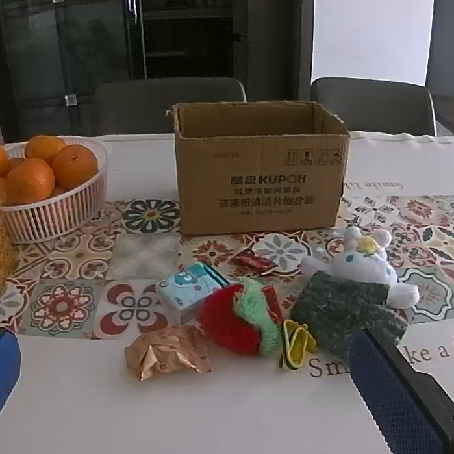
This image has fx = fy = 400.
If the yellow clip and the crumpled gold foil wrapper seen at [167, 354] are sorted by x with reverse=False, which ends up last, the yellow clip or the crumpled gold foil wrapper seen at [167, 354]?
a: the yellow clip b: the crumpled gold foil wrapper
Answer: a
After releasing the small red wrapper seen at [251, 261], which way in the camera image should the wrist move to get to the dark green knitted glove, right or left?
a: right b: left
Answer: a
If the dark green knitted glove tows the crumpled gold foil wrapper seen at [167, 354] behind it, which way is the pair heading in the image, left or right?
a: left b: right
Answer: b
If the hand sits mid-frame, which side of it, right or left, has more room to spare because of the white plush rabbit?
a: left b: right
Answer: a
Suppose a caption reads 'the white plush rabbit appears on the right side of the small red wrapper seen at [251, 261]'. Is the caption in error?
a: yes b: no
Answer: b
